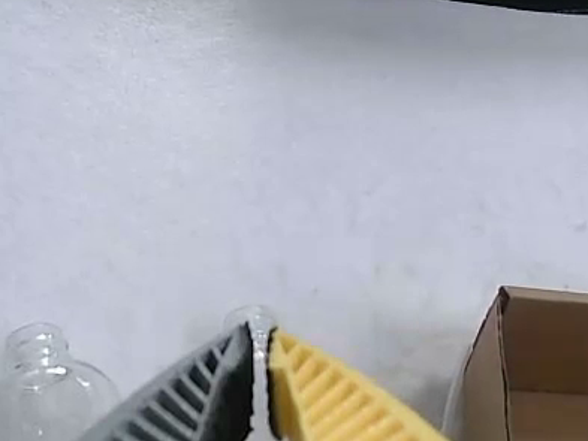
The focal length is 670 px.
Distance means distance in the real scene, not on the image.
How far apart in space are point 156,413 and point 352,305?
7.18 inches

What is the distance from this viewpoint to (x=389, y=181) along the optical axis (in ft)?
1.088

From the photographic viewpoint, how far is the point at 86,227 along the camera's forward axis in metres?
0.298

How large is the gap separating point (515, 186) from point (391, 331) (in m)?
0.113

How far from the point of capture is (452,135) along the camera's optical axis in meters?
0.361

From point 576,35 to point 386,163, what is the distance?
7.62 inches

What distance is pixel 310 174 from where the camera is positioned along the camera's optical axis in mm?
332

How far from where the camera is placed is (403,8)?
44.6cm

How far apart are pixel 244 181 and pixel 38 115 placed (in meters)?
0.114

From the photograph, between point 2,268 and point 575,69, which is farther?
point 575,69

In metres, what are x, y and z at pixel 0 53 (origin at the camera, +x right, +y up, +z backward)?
(-0.163, 0.093, -0.376)

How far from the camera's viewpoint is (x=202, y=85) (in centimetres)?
37.2

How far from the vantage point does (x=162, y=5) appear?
424mm

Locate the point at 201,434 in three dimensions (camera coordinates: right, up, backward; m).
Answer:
(-0.014, -0.032, -0.101)

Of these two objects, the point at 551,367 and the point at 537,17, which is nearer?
the point at 551,367

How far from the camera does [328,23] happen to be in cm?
42.6

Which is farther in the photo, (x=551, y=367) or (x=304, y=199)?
(x=304, y=199)

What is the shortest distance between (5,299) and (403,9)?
12.09 inches

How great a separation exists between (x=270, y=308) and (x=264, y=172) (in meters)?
0.080

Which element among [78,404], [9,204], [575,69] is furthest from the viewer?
[575,69]

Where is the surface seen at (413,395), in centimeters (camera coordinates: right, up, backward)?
(4.5, -6.6, -25.5)

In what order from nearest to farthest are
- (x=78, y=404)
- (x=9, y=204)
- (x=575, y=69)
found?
(x=78, y=404) < (x=9, y=204) < (x=575, y=69)

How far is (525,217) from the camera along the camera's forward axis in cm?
32.1
